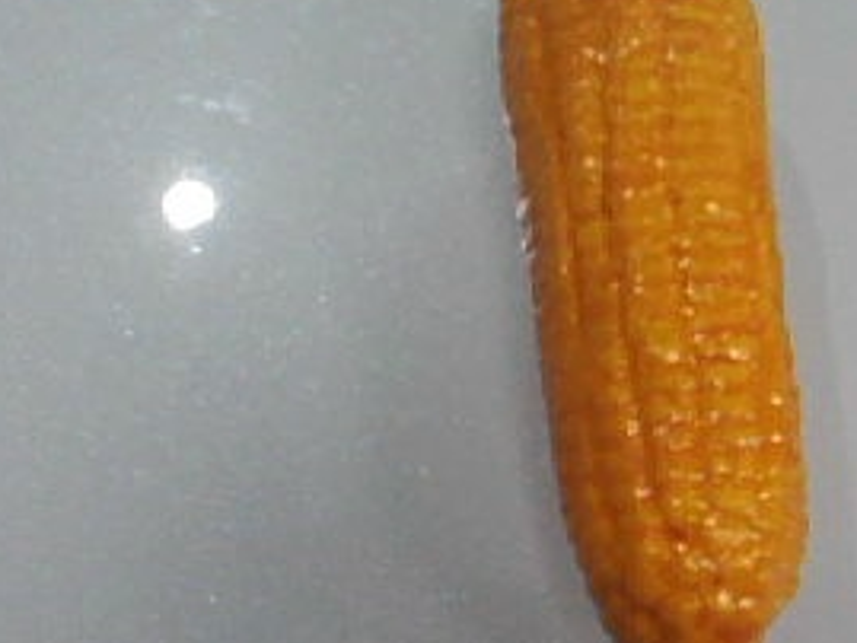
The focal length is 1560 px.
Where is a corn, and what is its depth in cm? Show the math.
Pixel: (629, 33)
Edges: (537, 314), (781, 288)
Span in pixels = √((781 - 537)² + (314 - 288)²) = 245 px
True span ≈ 3.8 cm
Distance = focal length · true span / span in pixels = 1560 · 3.8 / 245 = 24.2 cm
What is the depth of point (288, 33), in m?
0.308
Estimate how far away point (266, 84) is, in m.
0.304
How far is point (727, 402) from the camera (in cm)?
23.2
